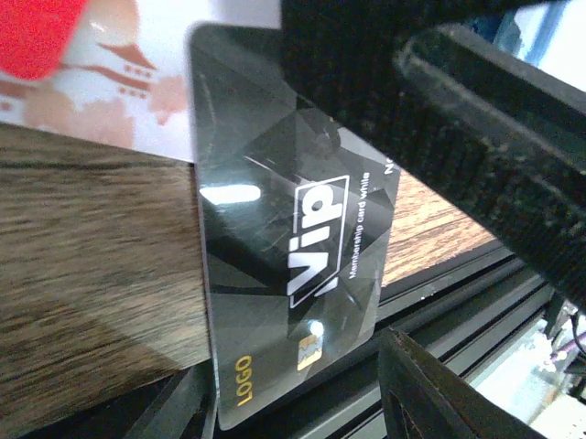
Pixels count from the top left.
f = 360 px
the surface at <504, 286> further than 3.4 inches from cam
Format: JSON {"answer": true}
What's the distance from my viewpoint to the surface at <553, 20>? In inches, please. Format: JSON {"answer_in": 3.4}
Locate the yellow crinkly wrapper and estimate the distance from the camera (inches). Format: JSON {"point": null, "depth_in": null}
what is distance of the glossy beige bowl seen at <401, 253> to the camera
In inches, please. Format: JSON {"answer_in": null}
Point to a dark grey VIP card, then give the depth in inches. Format: JSON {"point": [285, 265], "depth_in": 3.1}
